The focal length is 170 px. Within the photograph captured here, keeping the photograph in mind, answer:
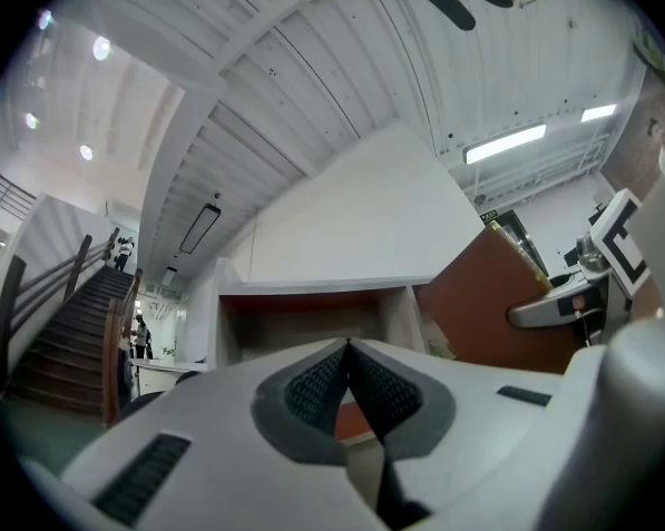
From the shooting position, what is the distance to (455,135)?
1.266 meters

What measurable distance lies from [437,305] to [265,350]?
0.319m

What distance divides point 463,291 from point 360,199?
1070 mm

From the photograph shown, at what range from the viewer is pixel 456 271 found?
0.201 meters

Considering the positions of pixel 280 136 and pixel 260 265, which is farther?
pixel 260 265

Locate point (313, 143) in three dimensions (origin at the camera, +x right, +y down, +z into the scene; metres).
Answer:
(-0.193, -1.160, 1.371)

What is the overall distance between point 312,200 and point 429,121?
142.1cm

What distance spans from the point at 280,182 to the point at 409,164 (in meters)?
1.376

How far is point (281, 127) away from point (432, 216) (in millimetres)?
1388

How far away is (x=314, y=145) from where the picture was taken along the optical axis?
4.563 ft

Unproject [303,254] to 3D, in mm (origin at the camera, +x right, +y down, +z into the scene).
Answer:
(-228, -87, 1308)

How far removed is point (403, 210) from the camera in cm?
92.1

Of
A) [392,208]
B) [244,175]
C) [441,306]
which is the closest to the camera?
[441,306]

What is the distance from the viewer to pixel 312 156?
58.10 inches

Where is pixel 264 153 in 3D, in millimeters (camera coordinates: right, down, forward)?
(-678, -1090, 1395)

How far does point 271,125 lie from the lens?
1034 millimetres

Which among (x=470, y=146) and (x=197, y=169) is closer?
(x=470, y=146)

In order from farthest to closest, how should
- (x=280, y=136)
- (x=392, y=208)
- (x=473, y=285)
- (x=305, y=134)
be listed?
(x=305, y=134)
(x=280, y=136)
(x=392, y=208)
(x=473, y=285)

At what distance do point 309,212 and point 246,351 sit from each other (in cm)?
129.9

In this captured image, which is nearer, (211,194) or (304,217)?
(304,217)

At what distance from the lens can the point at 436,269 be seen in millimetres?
738

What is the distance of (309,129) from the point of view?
1244 millimetres

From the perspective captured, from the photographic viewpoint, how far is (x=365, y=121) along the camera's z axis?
122.0 centimetres
